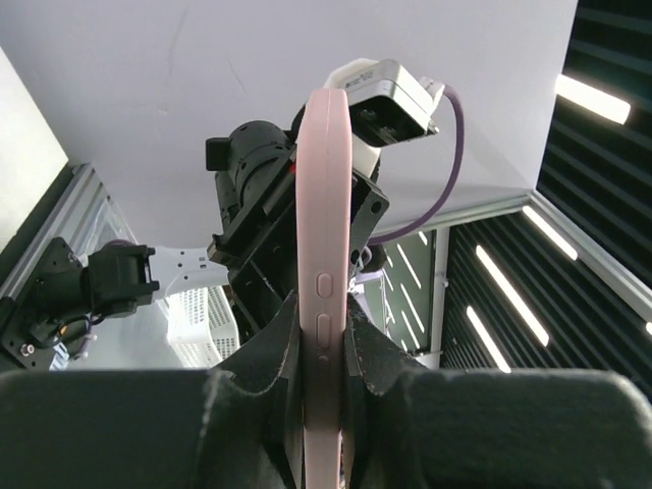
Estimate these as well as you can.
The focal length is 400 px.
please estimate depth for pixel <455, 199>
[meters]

about 0.944 m

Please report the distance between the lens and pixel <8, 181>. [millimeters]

about 511 mm

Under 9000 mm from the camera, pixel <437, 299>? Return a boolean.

true

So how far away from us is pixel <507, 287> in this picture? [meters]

about 3.641 m

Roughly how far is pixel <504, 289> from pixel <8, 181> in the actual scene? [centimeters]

about 378.2 cm

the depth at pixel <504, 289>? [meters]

about 3.665 m

